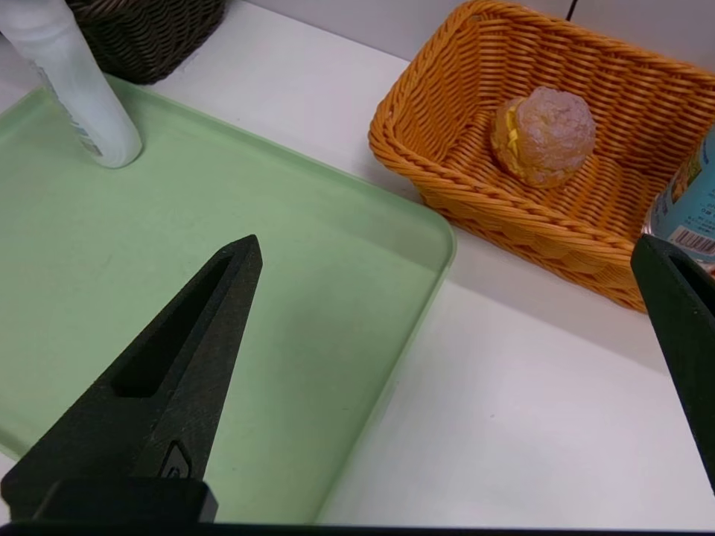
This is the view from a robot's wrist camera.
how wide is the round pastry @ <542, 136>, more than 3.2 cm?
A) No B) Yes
B
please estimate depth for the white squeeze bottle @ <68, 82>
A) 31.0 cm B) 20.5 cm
A
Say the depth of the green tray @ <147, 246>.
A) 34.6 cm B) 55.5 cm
A
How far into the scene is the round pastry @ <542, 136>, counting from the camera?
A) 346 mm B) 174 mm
A
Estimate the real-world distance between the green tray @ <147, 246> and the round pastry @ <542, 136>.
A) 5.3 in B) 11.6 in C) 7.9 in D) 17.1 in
B
